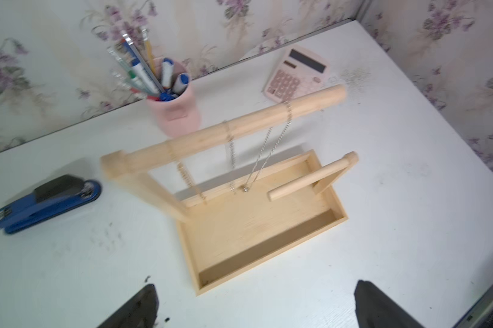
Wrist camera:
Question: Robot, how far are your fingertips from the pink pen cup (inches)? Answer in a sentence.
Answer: The pink pen cup lies roughly 13.9 in from the fingertips.

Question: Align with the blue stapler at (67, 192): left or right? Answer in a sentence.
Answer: With the gripper as reference, the blue stapler sits to the left.

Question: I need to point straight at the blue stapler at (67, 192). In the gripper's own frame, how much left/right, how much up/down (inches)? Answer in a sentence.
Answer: In the gripper's own frame, pointing the fingers straight at the blue stapler at (67, 192) calls for a shift of 12.8 in to the left and 3.4 in down.

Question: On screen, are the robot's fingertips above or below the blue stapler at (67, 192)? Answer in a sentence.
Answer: The robot's fingertips appear below the blue stapler at (67, 192) in the photo.

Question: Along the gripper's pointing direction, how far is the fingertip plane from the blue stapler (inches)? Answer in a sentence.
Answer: Along the tool axis, the blue stapler sits beyond the tool tip by 9.2 in.

